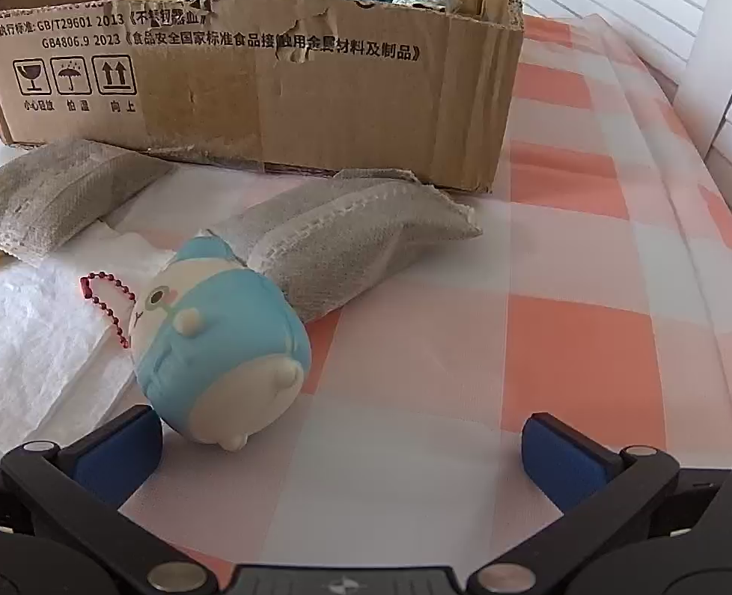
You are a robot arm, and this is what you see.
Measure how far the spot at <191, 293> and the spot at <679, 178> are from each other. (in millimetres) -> 256
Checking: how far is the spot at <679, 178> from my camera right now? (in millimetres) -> 260
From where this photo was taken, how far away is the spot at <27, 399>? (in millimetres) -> 143
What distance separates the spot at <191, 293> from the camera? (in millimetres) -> 128
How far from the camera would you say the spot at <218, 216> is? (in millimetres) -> 216
